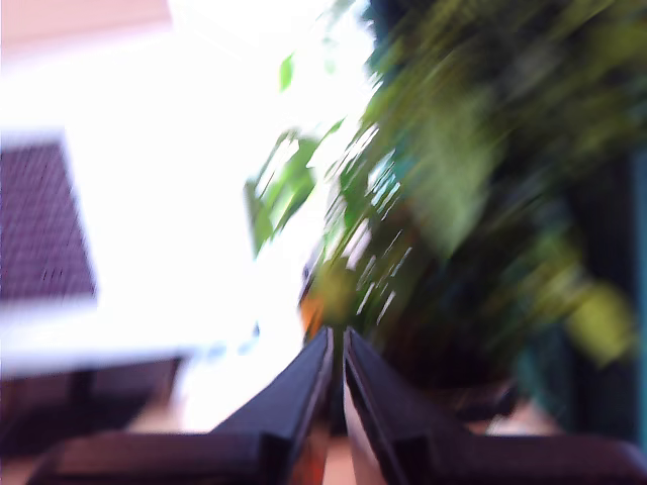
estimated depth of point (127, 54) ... 43.1 centimeters
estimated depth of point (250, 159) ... 45.6 centimeters
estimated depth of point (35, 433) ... 51.6 centimeters
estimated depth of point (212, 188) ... 45.0 centimeters
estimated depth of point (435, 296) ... 44.9 centimeters
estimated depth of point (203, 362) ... 52.8 centimeters
